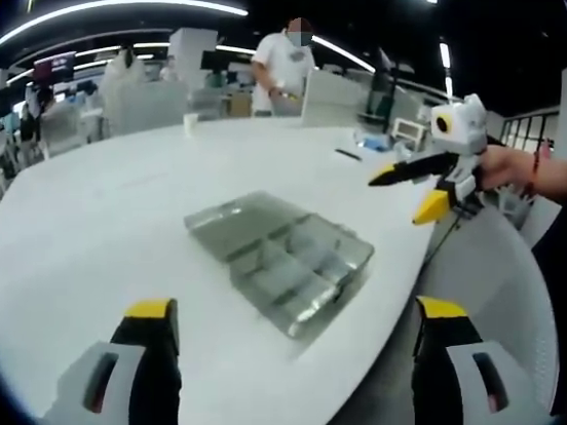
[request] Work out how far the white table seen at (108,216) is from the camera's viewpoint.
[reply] 0.325 m.
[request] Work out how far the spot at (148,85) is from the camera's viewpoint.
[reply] 0.899 m.
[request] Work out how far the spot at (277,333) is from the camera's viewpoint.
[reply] 0.214 m.
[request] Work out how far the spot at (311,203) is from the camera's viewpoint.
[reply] 0.459 m.
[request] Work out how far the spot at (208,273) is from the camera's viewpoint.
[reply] 0.271 m.
